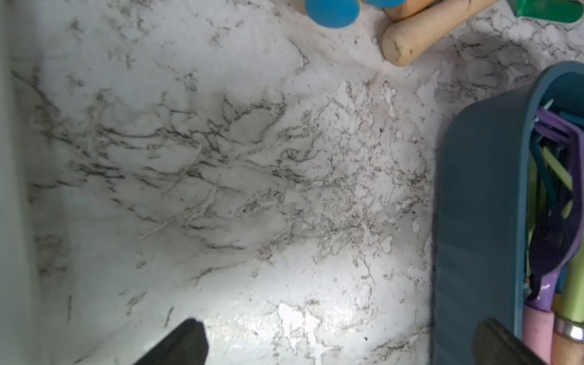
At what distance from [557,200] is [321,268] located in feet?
0.476

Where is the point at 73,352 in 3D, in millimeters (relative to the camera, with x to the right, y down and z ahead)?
(-83, 62, 128)

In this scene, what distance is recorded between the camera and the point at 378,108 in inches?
6.48

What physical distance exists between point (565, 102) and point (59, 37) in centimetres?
27.1

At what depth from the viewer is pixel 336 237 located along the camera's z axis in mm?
160

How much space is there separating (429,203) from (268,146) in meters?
0.113

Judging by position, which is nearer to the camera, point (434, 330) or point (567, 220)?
point (567, 220)

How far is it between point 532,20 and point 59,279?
0.340 m

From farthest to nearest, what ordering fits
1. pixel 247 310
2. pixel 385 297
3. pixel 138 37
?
1. pixel 385 297
2. pixel 247 310
3. pixel 138 37

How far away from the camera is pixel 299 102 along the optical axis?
0.150 metres

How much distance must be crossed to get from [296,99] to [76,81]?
8.9 centimetres

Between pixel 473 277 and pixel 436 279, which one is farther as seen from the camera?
pixel 436 279

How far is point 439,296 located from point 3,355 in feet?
0.670

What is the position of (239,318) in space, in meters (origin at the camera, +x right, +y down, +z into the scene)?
(-0.024, 0.062, 0.147)

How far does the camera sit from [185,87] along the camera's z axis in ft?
0.437

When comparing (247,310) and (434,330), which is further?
(434,330)

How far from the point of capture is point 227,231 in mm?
142

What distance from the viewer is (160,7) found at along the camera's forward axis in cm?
12.8

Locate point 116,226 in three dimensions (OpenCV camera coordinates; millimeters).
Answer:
(-70, 16, 129)

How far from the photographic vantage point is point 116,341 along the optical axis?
13.2 cm

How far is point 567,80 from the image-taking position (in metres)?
0.135

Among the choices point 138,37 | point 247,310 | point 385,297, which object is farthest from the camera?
point 385,297

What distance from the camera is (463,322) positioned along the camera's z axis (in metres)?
0.150
